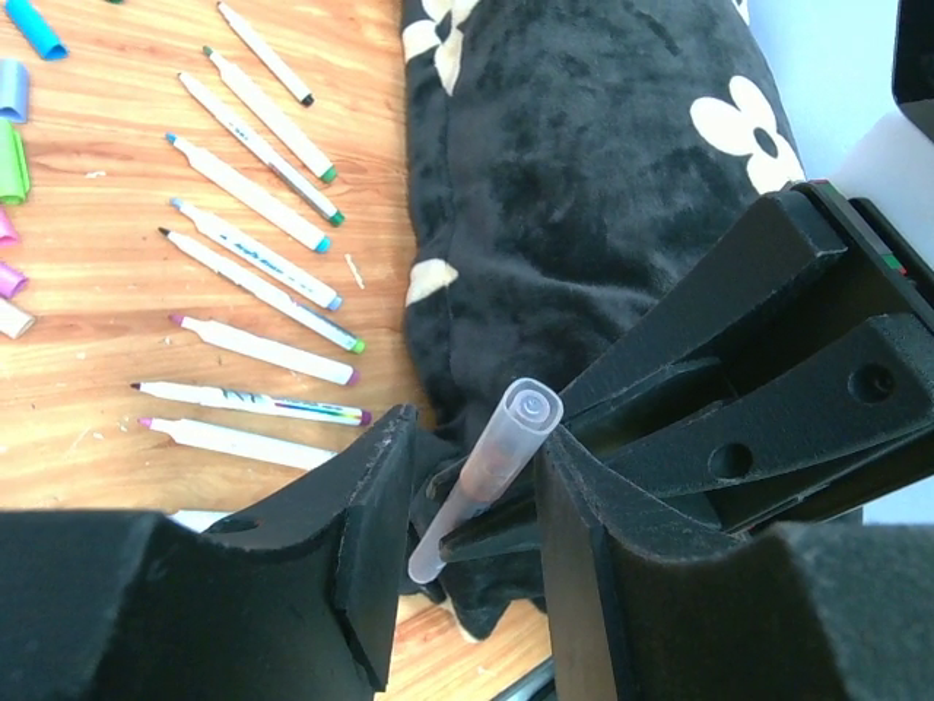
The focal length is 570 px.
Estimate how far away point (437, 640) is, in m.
0.35
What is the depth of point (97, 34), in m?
0.33
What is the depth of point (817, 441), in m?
0.12
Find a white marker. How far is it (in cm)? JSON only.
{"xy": [219, 335], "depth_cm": 31.5}
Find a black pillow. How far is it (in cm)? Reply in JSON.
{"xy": [591, 138], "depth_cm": 35.3}
